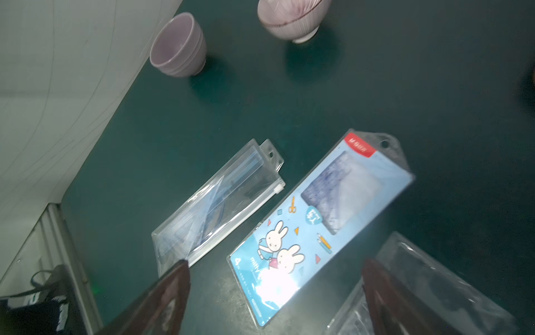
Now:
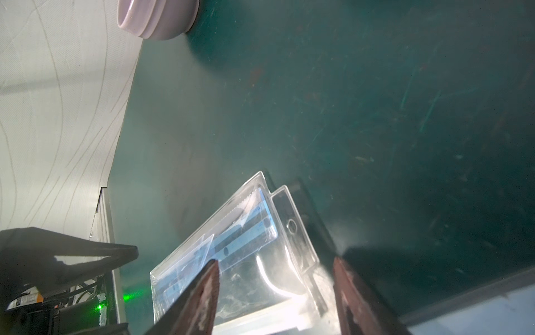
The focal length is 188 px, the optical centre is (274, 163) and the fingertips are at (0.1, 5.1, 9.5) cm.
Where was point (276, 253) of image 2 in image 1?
[263, 170]
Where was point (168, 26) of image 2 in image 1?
[190, 69]
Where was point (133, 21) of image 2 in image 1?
[170, 63]
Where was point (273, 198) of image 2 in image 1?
[261, 147]
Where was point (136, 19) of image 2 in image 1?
[174, 61]
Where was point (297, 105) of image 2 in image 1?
[272, 109]
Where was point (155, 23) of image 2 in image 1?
[185, 66]
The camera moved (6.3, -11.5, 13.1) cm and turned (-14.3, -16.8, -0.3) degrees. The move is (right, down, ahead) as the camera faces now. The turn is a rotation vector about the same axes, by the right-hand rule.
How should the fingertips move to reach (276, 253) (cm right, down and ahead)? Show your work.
In image 1: (263, 170)
Lens distortion: small
Without the rotation = (263, 170) rotated by (14.3, 16.8, 0.3) degrees = (320, 122)
Disparity in y = 122 - 253 = -131 px
Pixels from centre = 122 - 163 = -41 px
Depth = (focal length * move down - pixels from centre * move ahead) / disparity = (188 * (-11.5) - (-41) * 13.1) / (-131) = (-2162 - (-537.1)) / (-131) = -1624.9 / (-131) = 12.4 cm
Right of the camera ≈ 0.1 cm
Down from the camera ≈ 5.6 cm
Offset = (right, down, depth) - fingertips = (0.1, 5.6, 12.4) - (0.1, 5.1, 9.5) = (0.0, 0.5, 2.9) cm
Between the fingers? no
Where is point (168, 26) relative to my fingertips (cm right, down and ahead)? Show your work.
In image 1: (190, 69)
Lens distortion: small
Without the rotation = (190, 69) rotated by (14.3, 16.8, 0.3) degrees = (242, 13)
Disparity in x = 242 - 168 = 74 px
Pixels from centre = 242 - 274 = -32 px
Depth = (focal length * move right - pixels from centre * move ahead) / disparity = (188 * 6.3 - (-32) * 13.1) / 74 = (1184.4 - (-419.2)) / 74 = 1603.6 / 74 = 21.7 cm
Right of the camera ≈ -12.3 cm
Down from the camera ≈ -14.8 cm
Offset = (right, down, depth) - fingertips = (-12.3, -14.8, 21.7) - (0.1, 5.1, 9.5) = (-12.4, -19.9, 12.2) cm
Between the fingers? no
